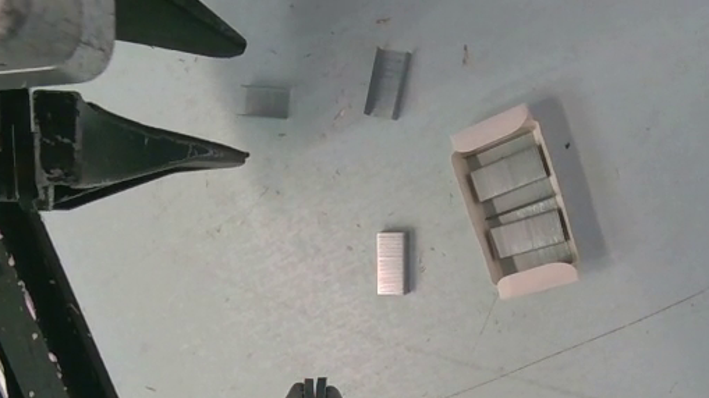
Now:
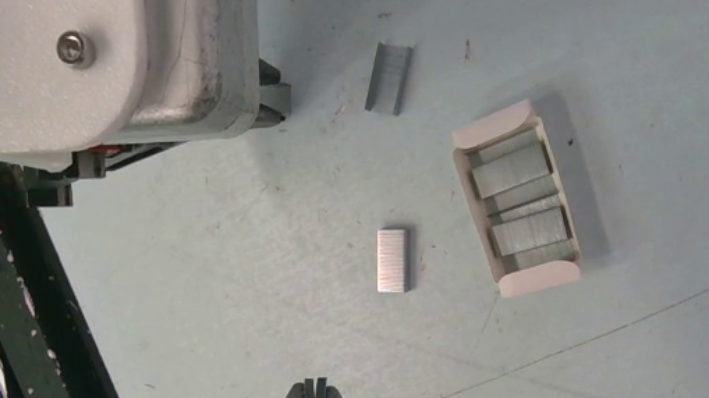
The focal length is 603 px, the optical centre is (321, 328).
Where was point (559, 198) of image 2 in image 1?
[556, 201]
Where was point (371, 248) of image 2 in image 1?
[370, 251]
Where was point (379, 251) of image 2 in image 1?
[379, 254]
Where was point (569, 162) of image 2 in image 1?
[566, 165]
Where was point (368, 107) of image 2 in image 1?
[367, 111]
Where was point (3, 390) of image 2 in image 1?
[4, 393]
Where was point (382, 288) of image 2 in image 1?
[382, 291]
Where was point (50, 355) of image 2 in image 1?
[51, 358]
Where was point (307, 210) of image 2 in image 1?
[307, 214]
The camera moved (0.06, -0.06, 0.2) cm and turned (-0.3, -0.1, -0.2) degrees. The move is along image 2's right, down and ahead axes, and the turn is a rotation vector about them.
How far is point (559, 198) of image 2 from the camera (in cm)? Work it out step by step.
In image 1: (556, 201)
Lens distortion: small
Without the rotation = (556, 201) rotated by (0.3, 0.1, 0.2) degrees = (558, 198)
Shift in x = 558 - 559 = -1 px, too small to triangulate
Depth by eye ≈ 21.9 cm
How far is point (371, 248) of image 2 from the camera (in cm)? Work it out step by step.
In image 1: (370, 251)
Lens distortion: small
Without the rotation = (370, 251) rotated by (0.3, 0.1, 0.2) degrees = (371, 248)
Shift in x = 371 - 371 = 0 px, too small to triangulate
Depth by eye ≈ 25.9 cm
